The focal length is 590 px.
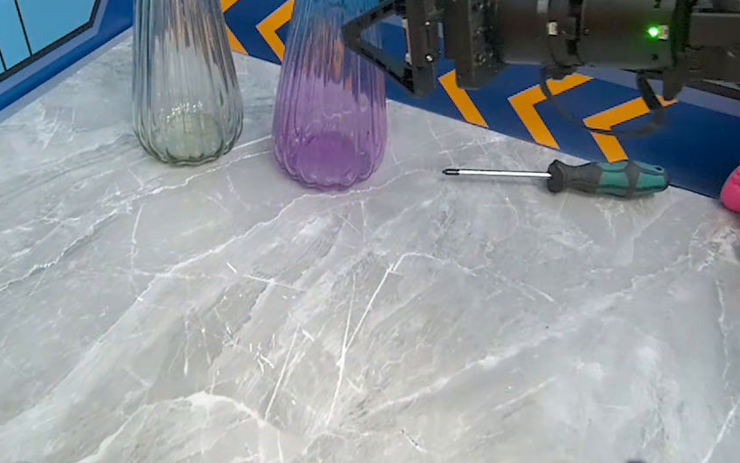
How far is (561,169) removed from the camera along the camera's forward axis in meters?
0.55

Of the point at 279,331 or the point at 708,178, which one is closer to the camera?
the point at 279,331

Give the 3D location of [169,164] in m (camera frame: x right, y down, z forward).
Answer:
(-0.190, -0.060, 0.535)

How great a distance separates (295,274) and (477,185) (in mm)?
201

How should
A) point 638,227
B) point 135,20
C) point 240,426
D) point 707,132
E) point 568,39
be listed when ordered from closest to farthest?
point 568,39 → point 240,426 → point 135,20 → point 638,227 → point 707,132

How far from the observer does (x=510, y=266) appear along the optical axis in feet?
1.62

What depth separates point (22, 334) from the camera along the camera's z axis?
401 millimetres

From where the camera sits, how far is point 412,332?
0.44 meters

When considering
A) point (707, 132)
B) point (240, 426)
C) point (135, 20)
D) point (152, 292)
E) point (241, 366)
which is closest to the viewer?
point (240, 426)

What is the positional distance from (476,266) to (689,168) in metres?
0.31

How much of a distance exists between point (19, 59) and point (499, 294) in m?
0.54

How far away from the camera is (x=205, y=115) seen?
516 millimetres

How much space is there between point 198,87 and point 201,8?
70mm

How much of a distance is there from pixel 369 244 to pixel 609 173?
0.778ft

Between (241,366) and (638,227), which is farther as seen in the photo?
(638,227)

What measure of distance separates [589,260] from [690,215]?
4.99 inches

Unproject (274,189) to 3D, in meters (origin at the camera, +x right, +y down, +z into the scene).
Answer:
(-0.089, -0.037, 0.527)

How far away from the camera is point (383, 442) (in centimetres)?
38.3

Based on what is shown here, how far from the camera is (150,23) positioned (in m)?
0.46

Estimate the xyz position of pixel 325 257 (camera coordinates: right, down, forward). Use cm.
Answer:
(-3.9, 1.8, 48.0)

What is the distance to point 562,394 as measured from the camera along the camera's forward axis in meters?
0.42

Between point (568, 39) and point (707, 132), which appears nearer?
point (568, 39)

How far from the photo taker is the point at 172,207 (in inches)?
19.56
